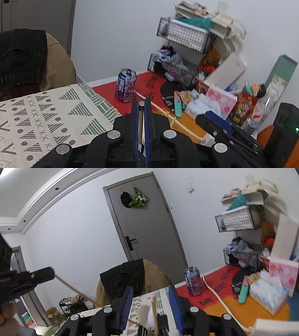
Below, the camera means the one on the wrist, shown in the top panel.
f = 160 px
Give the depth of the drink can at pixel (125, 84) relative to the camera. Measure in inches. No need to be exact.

Somewhere near 22 inches.

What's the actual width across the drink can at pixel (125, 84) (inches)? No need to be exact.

My estimate is 2 inches.

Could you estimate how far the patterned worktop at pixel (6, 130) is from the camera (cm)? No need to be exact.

It's 31 centimeters away.

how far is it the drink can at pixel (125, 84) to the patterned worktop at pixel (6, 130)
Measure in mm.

About 413 millimeters, straight-line.

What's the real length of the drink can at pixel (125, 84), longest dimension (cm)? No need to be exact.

It's about 12 centimeters long.

